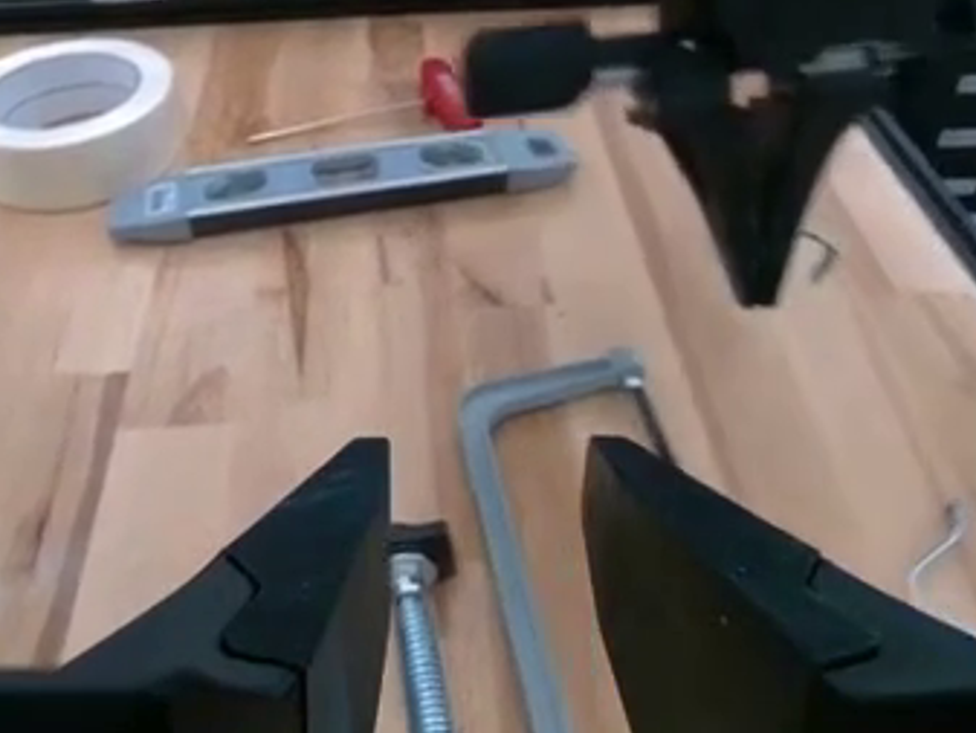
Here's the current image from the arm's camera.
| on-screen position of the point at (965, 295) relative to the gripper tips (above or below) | above |
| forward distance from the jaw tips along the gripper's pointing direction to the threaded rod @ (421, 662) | 12 cm |
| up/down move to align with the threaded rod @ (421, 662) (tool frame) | down by 13 cm |
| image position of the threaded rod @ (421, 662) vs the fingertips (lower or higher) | lower |
